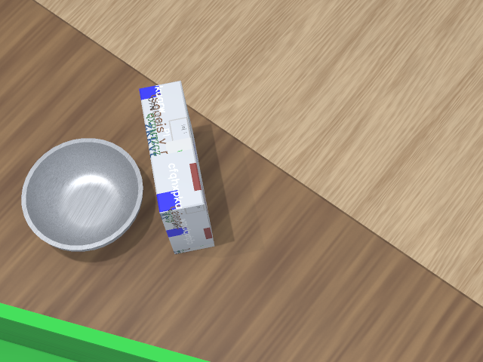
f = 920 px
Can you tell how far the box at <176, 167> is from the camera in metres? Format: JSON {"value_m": 0.556}
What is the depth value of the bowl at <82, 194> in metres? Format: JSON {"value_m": 0.627}
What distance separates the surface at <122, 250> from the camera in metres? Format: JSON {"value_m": 0.613}
